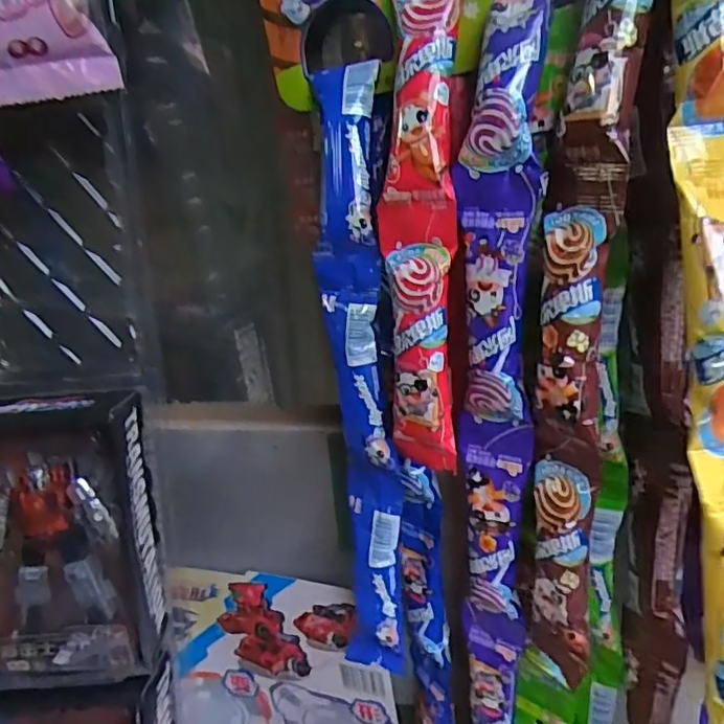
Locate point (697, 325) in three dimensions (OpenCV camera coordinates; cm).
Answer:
(12.8, -1.4, 23.7)

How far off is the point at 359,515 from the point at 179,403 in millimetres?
155

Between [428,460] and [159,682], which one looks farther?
[159,682]

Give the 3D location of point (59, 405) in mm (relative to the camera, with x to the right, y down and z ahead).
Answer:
(-164, 23, 334)

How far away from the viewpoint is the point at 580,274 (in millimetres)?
260

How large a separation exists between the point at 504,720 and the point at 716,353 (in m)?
0.263

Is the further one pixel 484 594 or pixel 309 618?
pixel 309 618

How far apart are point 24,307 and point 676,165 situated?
1.124ft

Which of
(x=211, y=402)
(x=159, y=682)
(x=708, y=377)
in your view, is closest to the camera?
(x=708, y=377)

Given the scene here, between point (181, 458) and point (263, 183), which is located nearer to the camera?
point (181, 458)

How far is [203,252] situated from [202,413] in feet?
0.380

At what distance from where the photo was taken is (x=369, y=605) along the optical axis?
0.370m

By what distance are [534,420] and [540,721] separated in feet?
0.683

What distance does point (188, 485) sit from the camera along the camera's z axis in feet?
1.253

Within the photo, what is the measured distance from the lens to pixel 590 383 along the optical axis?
0.900 feet

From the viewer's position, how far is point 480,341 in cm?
29.3

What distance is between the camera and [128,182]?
352 mm

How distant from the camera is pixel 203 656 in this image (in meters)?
0.480

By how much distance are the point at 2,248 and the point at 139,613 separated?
22.1 cm

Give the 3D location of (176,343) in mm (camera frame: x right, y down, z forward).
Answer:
(-126, -12, 419)

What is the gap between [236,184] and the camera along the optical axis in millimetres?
471

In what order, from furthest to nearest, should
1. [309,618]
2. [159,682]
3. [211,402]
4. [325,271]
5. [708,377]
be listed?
[211,402], [309,618], [159,682], [325,271], [708,377]

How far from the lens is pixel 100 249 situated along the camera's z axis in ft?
1.192
